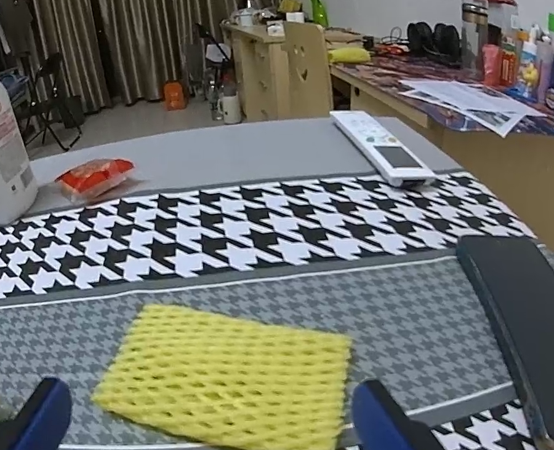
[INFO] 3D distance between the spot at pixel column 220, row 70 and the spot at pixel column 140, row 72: 98 cm
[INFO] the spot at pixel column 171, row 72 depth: 338 cm
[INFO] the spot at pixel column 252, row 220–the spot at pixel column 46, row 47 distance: 376 cm
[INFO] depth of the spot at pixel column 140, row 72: 328 cm
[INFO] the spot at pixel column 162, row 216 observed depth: 29 cm
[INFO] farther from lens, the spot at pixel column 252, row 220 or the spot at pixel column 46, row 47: The spot at pixel column 46, row 47
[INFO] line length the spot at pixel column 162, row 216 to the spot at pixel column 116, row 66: 358 cm
